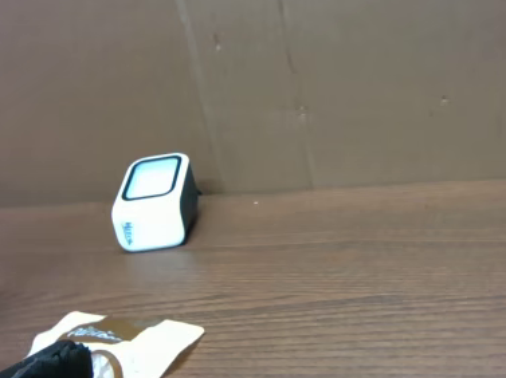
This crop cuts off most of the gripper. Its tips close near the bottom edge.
Looking down from my wrist, is the pale printed packet seen at (136, 347) off to my left? (Y/N)
Y.
If the hand keeps moving straight where it points, how far until the fingertips are level with the pale printed packet seen at (136, 347), in millimetres? Number only.
230
